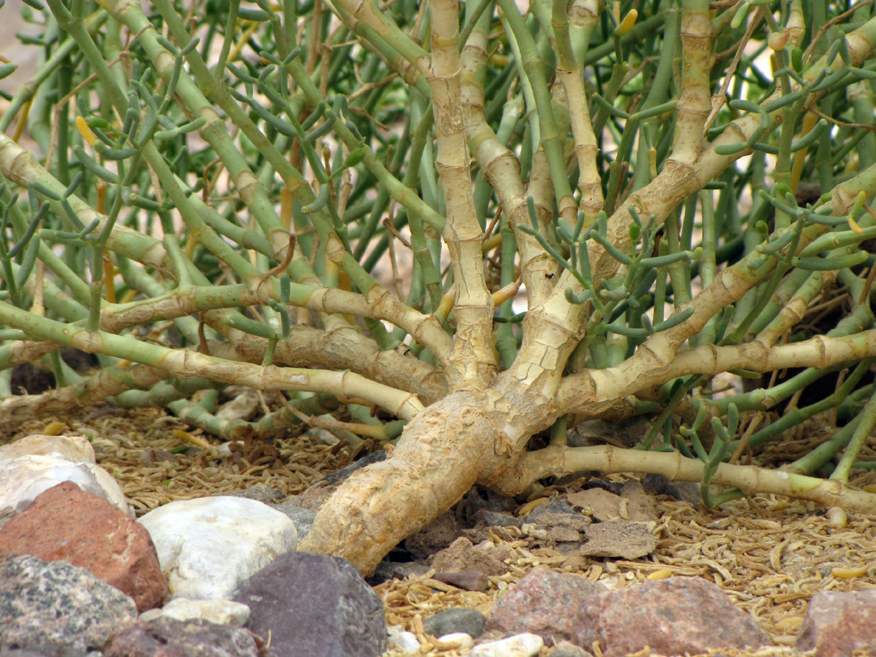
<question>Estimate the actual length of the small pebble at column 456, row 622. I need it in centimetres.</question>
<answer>2.7</answer>
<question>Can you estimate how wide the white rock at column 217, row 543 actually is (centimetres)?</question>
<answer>6.3</answer>
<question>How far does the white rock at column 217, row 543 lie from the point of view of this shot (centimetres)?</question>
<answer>56.2</answer>
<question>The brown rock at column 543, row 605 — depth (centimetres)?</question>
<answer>53.9</answer>
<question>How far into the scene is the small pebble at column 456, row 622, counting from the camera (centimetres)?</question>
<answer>54.5</answer>
